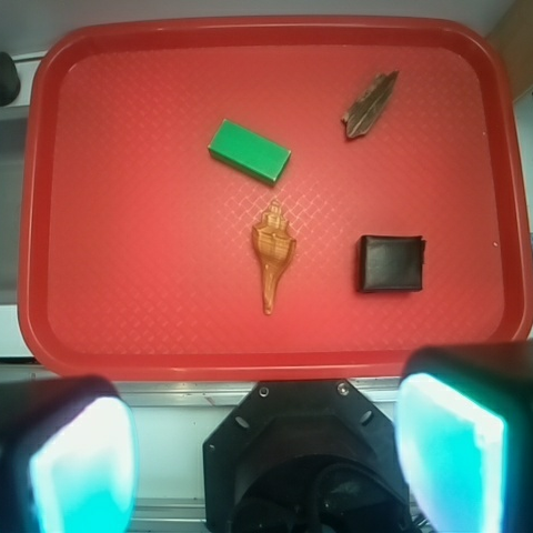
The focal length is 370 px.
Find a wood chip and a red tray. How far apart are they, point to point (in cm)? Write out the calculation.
Wood chip: pixel (370, 103), depth ≈ 30.3 cm
Red tray: pixel (264, 360), depth ≈ 28.3 cm
Difference across the image ≈ 22.8 cm
Depth difference = 30.3 - 28.3 = 2.0 cm
Distance = √(difference across the image² + depth difference²) = √(22.8² + 2.0²) = 22.9 cm
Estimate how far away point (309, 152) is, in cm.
30.6
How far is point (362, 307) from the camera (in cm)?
29.4
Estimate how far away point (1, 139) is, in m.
0.307
